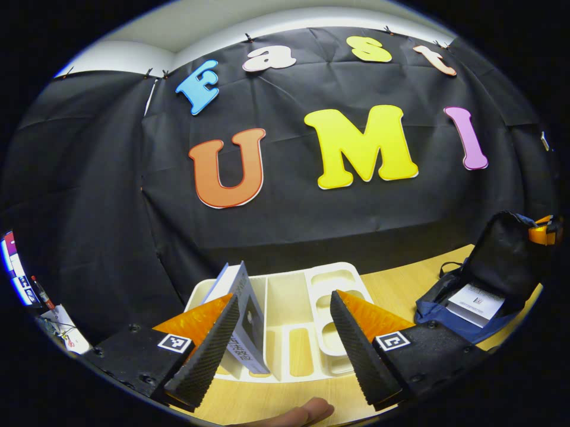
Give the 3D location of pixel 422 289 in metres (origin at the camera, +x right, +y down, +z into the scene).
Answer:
(0.405, 0.253, 0.400)

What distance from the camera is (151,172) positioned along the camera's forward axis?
618 millimetres

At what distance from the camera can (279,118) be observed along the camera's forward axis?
1.889 feet

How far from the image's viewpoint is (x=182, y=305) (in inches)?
27.12

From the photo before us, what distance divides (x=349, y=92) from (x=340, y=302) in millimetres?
693

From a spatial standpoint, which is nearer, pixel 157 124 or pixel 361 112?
pixel 361 112

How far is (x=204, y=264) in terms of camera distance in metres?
0.666

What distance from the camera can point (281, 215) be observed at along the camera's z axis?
60.0 centimetres

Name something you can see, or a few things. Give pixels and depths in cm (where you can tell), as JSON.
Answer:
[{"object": "bookshelf", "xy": [320, 284], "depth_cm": 32.9}, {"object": "white book", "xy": [476, 301]}, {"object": "wooden table", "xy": [398, 284], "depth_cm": 46.6}, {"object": "schoolbag", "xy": [493, 267]}]

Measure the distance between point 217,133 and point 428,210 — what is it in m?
0.800

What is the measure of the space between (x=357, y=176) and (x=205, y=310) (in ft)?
1.842

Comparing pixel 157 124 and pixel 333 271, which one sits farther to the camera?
pixel 157 124

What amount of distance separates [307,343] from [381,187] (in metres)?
0.533

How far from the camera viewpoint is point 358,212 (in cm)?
55.5

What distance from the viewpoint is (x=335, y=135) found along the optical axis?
21.17 inches

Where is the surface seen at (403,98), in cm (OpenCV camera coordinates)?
(42.1, -46.6, 44.5)

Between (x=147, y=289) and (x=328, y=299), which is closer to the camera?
(x=328, y=299)

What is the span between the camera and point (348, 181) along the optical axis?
0.552 metres
